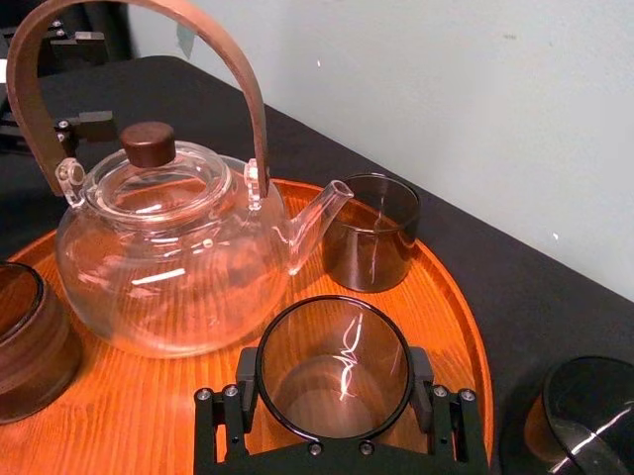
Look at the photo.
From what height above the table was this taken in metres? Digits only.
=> 0.212
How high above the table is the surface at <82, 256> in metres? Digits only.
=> 0.071
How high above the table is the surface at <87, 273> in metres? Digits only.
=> 0.065
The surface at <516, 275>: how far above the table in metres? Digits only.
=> 0.000
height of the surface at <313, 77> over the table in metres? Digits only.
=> 0.060
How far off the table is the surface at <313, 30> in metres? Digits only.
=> 0.111
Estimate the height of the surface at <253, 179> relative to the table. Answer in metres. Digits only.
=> 0.099
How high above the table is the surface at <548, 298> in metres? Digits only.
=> 0.000
